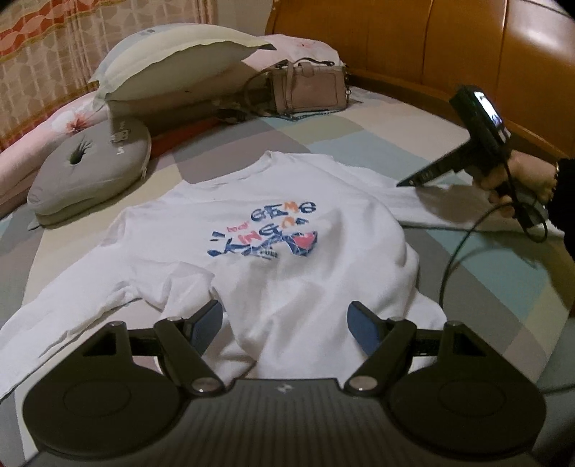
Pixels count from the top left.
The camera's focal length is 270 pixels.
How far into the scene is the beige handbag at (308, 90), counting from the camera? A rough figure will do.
0.64 m
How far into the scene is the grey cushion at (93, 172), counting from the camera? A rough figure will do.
0.41 m
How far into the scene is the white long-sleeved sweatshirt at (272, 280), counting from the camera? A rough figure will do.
0.22 m
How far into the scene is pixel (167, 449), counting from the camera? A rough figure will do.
0.04 m
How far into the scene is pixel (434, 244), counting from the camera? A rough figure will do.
0.30 m
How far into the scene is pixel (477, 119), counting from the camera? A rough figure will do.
0.20 m
